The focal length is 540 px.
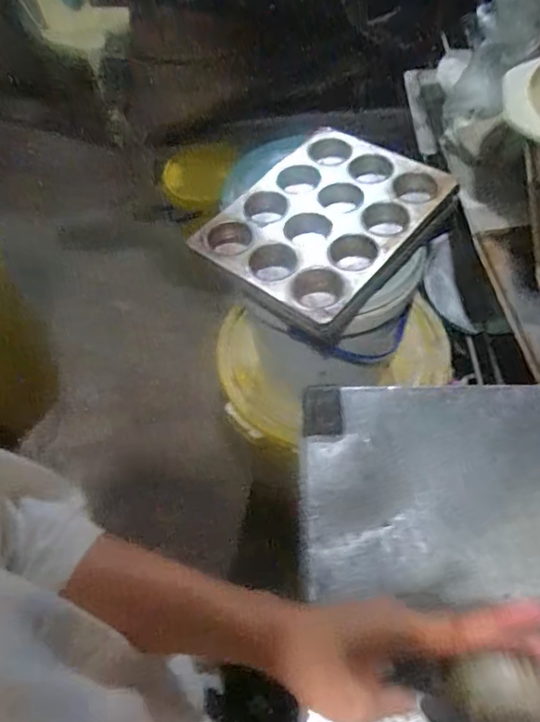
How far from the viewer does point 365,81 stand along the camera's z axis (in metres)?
1.823

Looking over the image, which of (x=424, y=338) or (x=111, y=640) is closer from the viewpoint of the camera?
(x=111, y=640)

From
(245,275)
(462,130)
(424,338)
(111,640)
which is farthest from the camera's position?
(424,338)

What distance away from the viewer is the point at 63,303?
1926 millimetres

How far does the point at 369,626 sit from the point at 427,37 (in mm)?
1786

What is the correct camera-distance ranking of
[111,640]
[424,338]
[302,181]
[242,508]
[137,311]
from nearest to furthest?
[111,640] < [302,181] < [424,338] < [242,508] < [137,311]

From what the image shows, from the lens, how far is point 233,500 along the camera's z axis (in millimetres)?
1509

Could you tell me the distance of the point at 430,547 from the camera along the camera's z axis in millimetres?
530

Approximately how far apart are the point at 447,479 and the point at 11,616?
440mm

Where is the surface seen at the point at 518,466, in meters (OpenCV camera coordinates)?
(0.265, 0.112, 0.575)

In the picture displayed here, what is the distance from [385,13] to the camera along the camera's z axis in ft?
5.117

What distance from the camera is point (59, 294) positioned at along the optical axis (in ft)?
6.308

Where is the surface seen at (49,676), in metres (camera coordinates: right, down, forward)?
(-0.111, 0.159, 0.275)

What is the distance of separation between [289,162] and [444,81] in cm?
40.9

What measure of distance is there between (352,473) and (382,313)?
10.24 inches

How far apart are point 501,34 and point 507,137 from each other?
0.537 ft

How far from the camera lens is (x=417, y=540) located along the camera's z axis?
53.5 centimetres

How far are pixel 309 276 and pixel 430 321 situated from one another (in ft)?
1.481

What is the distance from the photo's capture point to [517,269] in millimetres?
857

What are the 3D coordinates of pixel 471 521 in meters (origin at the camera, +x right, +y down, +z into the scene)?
(0.203, 0.162, 0.542)

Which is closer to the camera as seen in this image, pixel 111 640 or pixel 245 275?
pixel 111 640

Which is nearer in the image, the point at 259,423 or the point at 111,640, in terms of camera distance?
the point at 111,640

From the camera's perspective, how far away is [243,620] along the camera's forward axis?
339 millimetres
